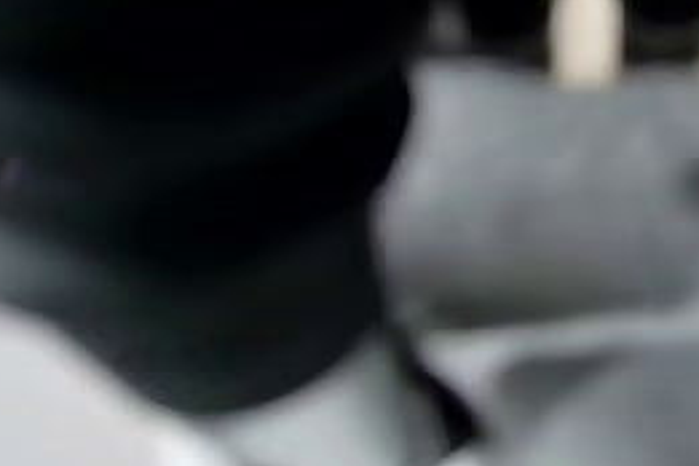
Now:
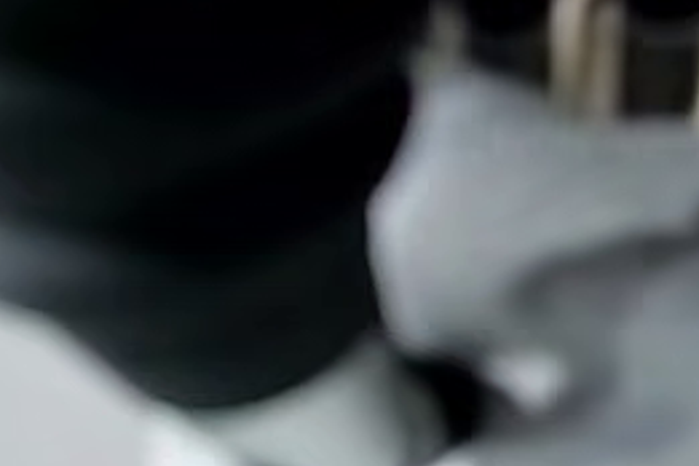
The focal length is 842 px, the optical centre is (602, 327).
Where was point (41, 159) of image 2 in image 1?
on the gripper
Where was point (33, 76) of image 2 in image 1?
on the gripper
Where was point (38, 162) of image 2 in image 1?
on the gripper
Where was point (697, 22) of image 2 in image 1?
on the gripper
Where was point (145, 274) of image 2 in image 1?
on the gripper
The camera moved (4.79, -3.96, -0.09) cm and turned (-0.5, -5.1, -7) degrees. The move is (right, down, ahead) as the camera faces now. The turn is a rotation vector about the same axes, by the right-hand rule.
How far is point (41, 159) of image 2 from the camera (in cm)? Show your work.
Same point in image 1: it moves with the camera, so can't triangulate
Depth ≈ 5.5 cm
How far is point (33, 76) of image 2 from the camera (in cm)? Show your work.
Same point in image 1: it moves with the camera, so can't triangulate
Depth ≈ 5.1 cm
